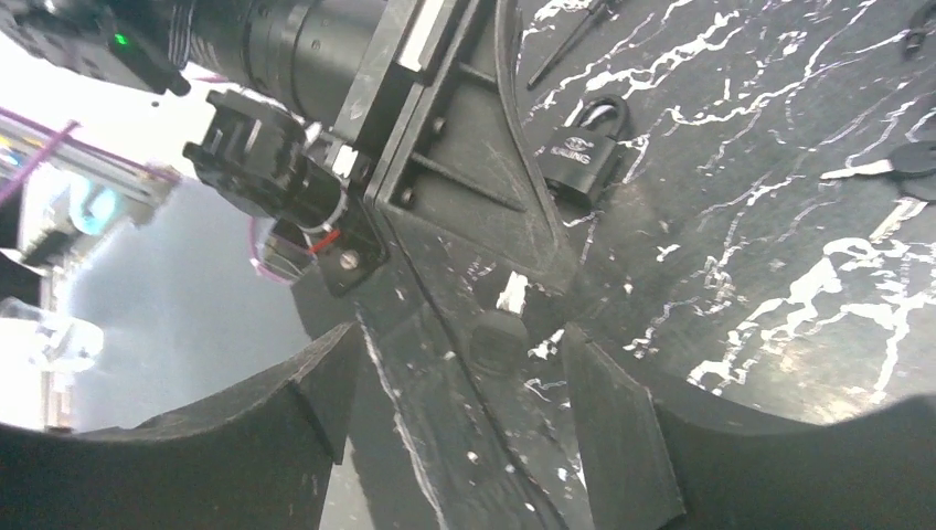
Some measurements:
Which side of the padlock near x=580, y=157, right or left in the camera view, faces away from the key near x=911, y=160? Left
To turn away from the key near x=911, y=160, should the wrist camera pan left or right? Left
